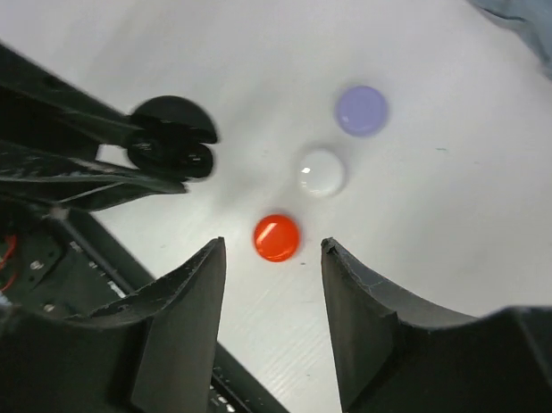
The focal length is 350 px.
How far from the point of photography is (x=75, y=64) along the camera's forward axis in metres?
0.418

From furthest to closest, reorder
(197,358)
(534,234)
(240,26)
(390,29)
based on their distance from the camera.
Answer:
1. (240,26)
2. (390,29)
3. (534,234)
4. (197,358)

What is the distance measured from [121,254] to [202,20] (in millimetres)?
282

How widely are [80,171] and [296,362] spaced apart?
286 millimetres

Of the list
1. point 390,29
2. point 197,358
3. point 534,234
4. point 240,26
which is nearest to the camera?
point 197,358

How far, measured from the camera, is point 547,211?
32.2cm

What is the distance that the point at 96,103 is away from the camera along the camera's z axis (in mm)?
188

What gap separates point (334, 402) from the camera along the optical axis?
35.6 centimetres

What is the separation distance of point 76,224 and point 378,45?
39.7cm

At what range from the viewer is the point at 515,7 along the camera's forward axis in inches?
12.03

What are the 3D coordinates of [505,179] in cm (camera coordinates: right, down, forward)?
(21.9, -2.6, 32.9)

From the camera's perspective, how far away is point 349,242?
355 mm

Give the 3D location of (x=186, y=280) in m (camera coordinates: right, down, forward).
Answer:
(-0.025, 0.020, 0.096)

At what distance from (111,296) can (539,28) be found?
1.666 feet

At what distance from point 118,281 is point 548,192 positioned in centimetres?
45.8

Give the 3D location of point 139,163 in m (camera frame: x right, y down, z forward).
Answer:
(-0.074, -0.023, 0.189)

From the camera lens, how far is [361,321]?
0.082 metres

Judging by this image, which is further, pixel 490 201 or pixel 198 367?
pixel 490 201

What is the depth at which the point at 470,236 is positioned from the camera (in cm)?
33.4

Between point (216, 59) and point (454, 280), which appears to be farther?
point (216, 59)

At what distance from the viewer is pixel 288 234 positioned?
13.81 inches

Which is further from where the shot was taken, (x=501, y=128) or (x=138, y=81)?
(x=138, y=81)

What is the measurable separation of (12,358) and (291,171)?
34.0 centimetres
